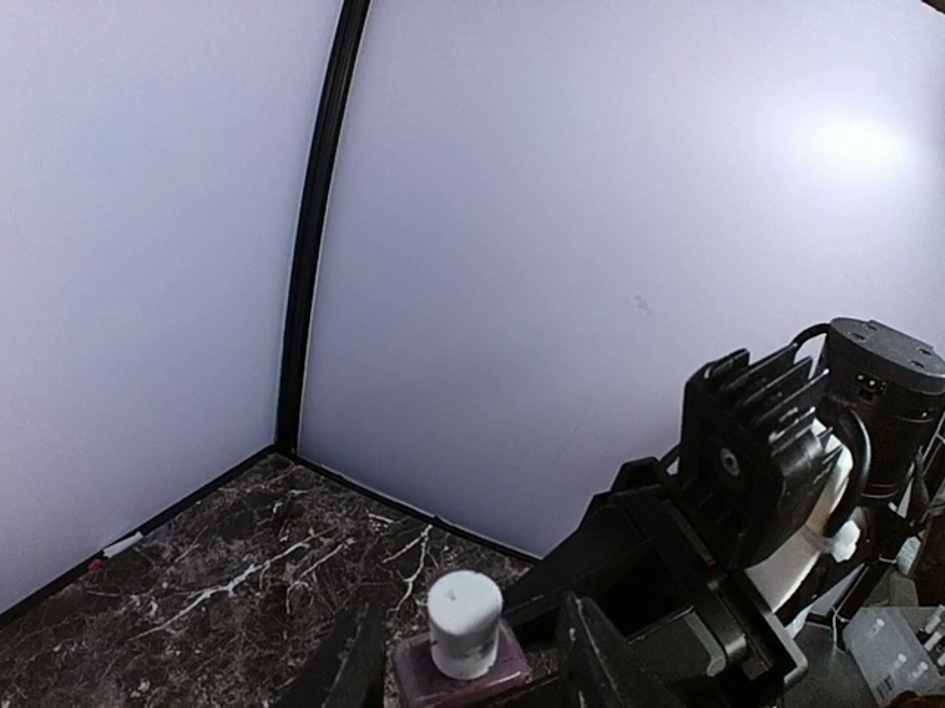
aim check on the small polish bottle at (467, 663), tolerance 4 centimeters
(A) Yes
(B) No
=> A
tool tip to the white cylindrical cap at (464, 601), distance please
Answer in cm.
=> 0.6 centimeters
